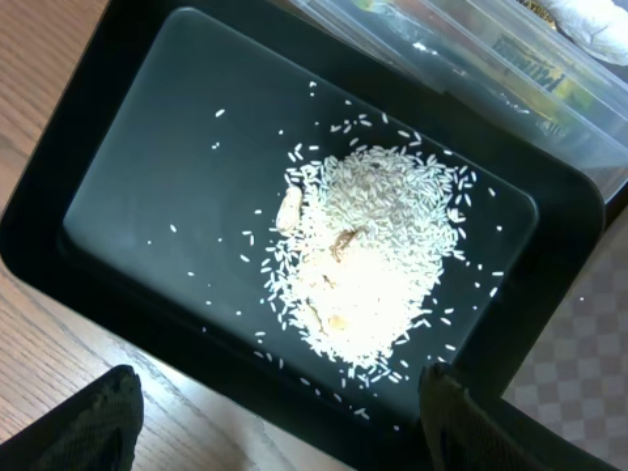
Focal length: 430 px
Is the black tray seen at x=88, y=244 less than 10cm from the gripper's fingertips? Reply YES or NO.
NO

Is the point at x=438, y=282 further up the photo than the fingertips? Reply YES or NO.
YES

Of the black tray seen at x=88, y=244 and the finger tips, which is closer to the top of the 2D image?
the black tray seen at x=88, y=244

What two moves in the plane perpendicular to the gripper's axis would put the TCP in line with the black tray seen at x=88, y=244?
left 11.5cm / down 4.6cm

